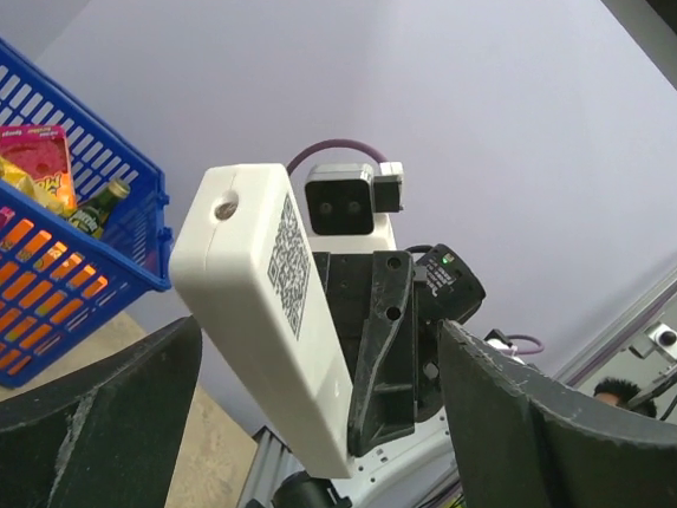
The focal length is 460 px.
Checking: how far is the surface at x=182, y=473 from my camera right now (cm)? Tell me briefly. Looks like 59.5 cm.
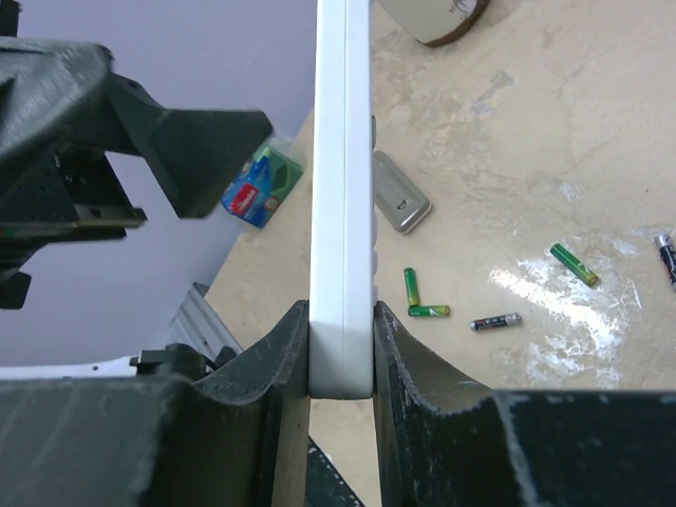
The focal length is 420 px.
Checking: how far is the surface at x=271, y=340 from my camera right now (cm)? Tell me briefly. Looks like 10.3 cm.
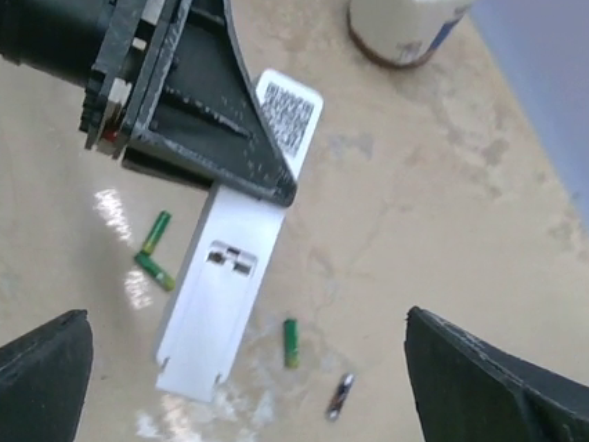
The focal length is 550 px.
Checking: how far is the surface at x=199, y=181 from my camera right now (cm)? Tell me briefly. Looks like 26.5 cm.
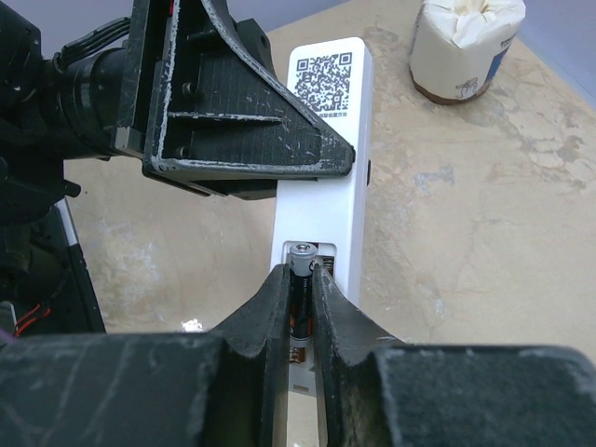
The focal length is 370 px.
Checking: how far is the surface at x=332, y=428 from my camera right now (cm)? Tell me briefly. Looks like 7.0 cm.
